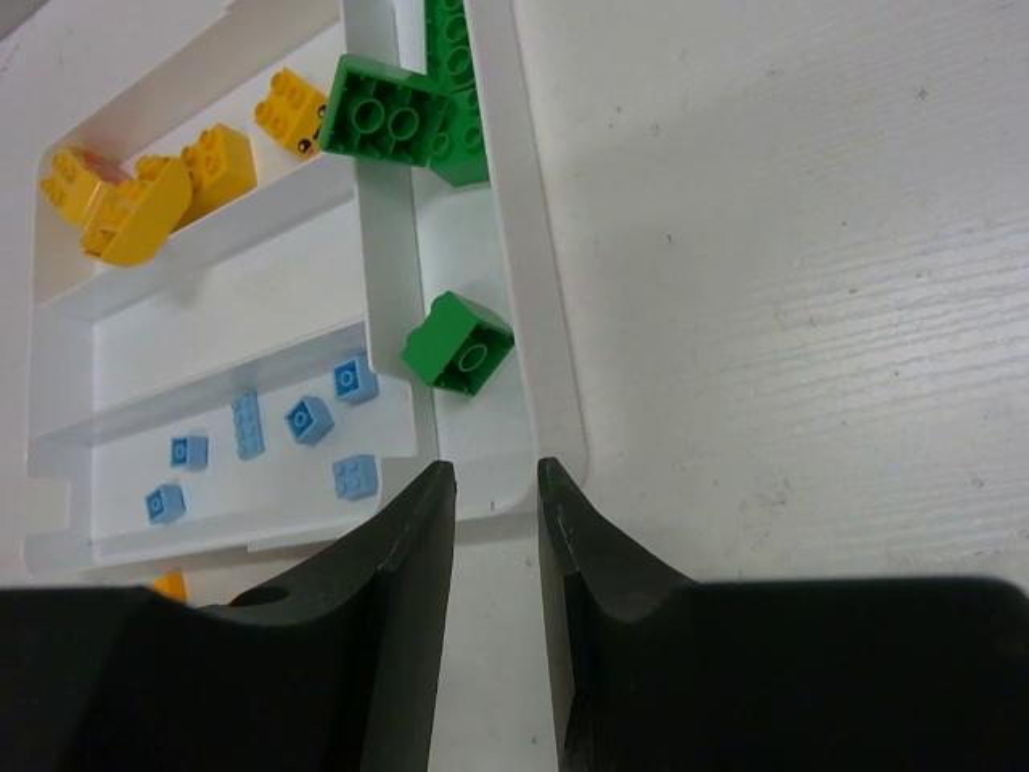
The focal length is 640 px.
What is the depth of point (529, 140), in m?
0.26
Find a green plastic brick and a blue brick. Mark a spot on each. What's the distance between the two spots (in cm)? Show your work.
Green plastic brick: pixel (462, 341), depth ~ 22.7 cm
Blue brick: pixel (356, 473), depth ~ 26.8 cm
Difference across the image ~ 7.1 cm
Depth difference = 26.8 - 22.7 = 4.1 cm
Total distance = sqrt(difference across the image**2 + depth difference**2) = sqrt(7.1**2 + 4.1**2) = 8.2 cm
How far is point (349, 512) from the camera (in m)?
0.28
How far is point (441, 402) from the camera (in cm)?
26.5
